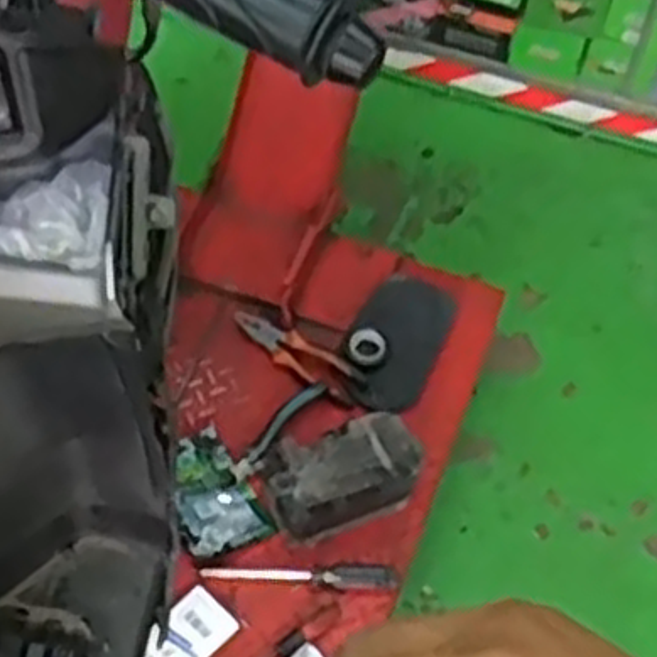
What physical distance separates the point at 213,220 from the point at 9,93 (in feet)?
3.438

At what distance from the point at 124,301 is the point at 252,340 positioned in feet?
2.796

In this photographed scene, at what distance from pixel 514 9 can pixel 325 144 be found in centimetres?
38.1

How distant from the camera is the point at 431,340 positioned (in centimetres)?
153.0

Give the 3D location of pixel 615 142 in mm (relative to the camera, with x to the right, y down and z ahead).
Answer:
(470, -301, 1947)

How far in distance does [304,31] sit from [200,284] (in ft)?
3.896

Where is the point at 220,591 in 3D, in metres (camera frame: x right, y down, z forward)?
(-0.127, 0.311, 1.330)

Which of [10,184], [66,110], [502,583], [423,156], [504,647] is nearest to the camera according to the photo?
[504,647]

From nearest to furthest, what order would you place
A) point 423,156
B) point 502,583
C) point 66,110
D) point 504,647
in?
1. point 504,647
2. point 66,110
3. point 502,583
4. point 423,156

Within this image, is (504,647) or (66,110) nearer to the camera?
(504,647)

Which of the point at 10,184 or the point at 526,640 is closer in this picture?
the point at 526,640

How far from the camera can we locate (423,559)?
1548 mm

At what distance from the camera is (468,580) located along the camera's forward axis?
153.3 cm

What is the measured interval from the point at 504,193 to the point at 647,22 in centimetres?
32.9

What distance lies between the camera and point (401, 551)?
1358 mm

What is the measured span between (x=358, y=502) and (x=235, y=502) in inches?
6.10

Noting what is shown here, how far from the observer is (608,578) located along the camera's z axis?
5.103 ft

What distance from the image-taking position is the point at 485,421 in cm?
163.6

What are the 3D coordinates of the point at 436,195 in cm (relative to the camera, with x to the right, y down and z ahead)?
(17.7, -21.7, 193.4)

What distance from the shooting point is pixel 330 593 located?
132.8cm

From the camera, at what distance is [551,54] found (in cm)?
191.9

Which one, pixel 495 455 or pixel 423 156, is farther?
pixel 423 156

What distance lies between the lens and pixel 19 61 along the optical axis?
2.081ft
